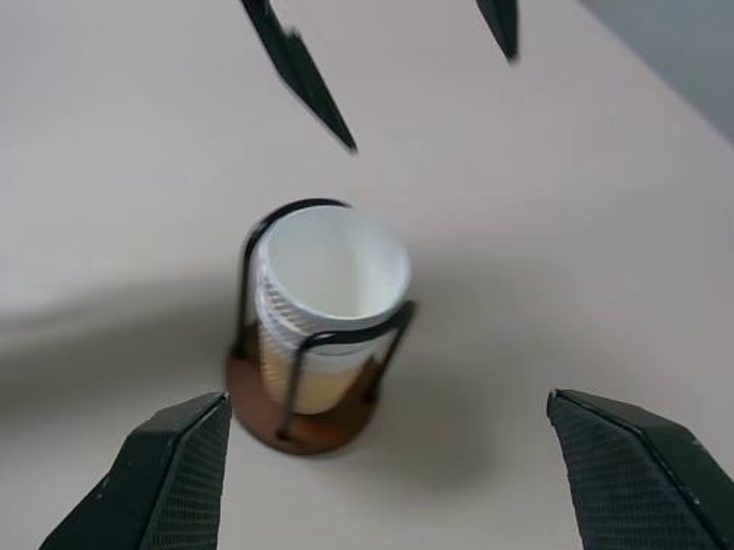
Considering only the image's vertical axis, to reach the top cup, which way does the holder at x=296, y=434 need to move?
up

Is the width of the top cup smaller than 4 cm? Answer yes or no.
no

